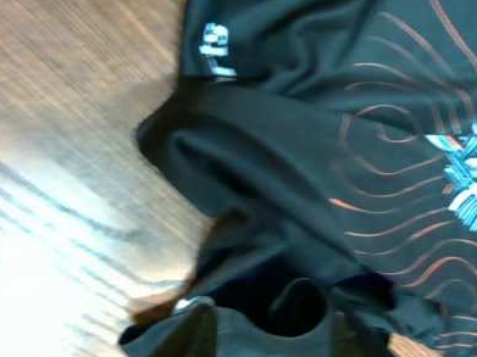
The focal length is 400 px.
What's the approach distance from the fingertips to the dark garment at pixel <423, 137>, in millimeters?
110 millimeters
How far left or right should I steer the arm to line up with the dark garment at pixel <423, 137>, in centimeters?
right 7.1 centimeters
